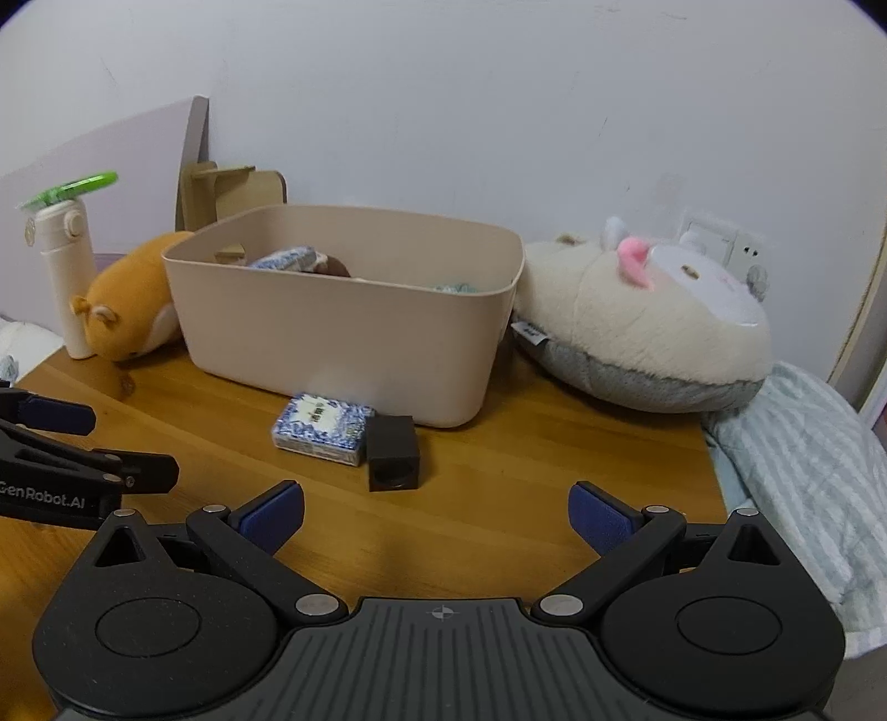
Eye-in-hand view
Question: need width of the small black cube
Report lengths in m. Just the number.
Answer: 0.032

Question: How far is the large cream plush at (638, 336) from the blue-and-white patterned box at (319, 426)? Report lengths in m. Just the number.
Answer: 0.238

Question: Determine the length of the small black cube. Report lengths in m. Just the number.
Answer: 0.048

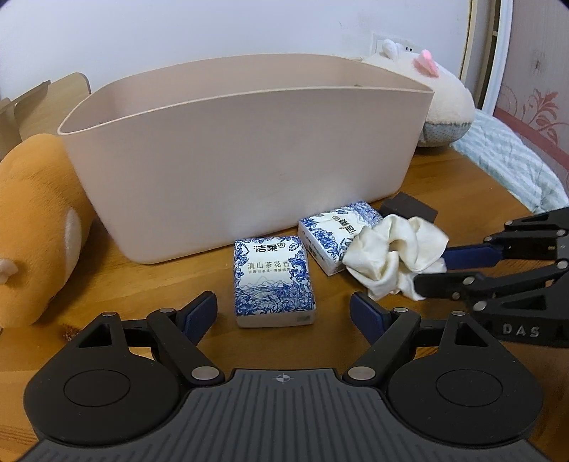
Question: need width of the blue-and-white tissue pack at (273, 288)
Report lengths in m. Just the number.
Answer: 0.046

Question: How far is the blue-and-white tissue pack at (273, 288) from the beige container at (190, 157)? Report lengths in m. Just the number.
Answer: 0.087

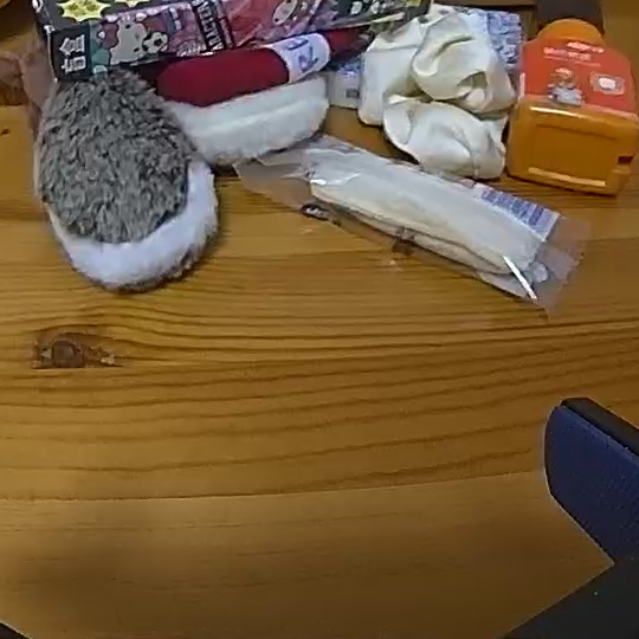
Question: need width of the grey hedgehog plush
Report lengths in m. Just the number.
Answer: 0.054

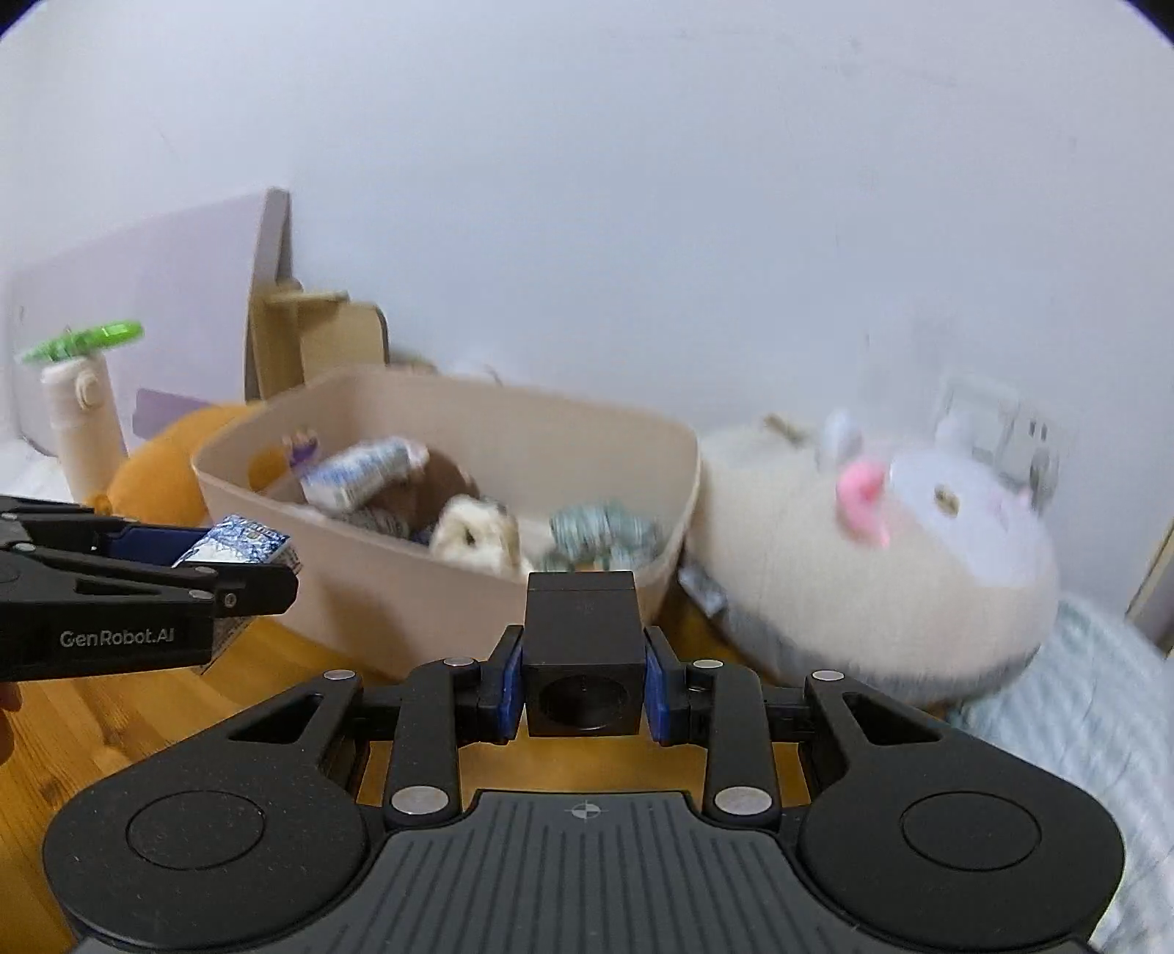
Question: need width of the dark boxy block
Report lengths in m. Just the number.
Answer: 0.027

